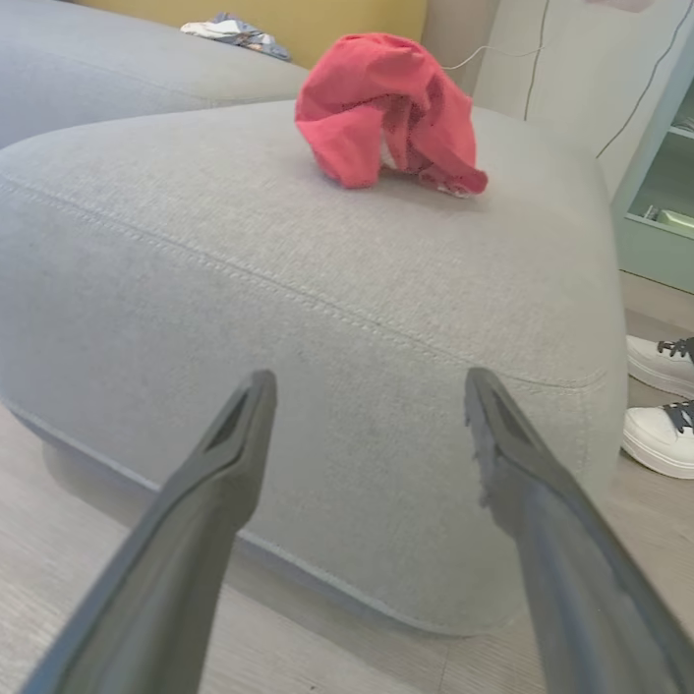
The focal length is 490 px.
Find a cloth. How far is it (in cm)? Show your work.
Location: (380, 105)
Endpoints: (296, 105), (470, 118)
Size in pixels = √((470 - 296)² + (118 - 105)²) = 174 px
Physical size ≈ 13.6 cm
Distance from the camera = focal length · physical size / size in pixels = 490 · 13.6 / 174 = 38.3 cm
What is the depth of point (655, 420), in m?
0.767
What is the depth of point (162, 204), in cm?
33.2
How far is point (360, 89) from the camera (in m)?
0.343
